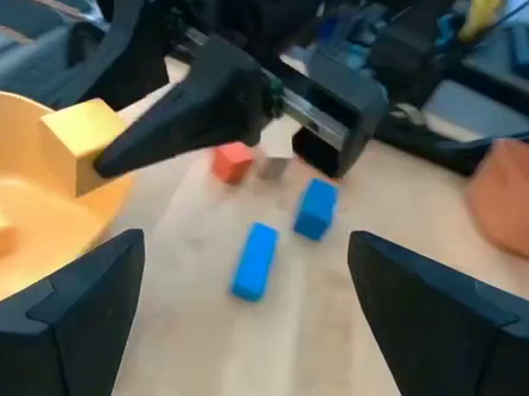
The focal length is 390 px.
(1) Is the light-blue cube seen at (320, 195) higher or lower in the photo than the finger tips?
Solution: higher
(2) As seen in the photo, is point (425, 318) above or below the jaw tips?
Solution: below
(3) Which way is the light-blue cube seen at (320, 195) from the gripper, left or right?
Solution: right
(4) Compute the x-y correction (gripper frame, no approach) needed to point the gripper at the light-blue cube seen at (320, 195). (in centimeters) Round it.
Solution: right: 10 cm and down: 9 cm
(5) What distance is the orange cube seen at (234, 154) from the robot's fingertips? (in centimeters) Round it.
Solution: 30 cm
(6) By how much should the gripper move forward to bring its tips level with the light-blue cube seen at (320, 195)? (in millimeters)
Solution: 276 mm
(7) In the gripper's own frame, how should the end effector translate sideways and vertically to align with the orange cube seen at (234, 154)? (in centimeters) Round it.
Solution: right: 1 cm and down: 5 cm
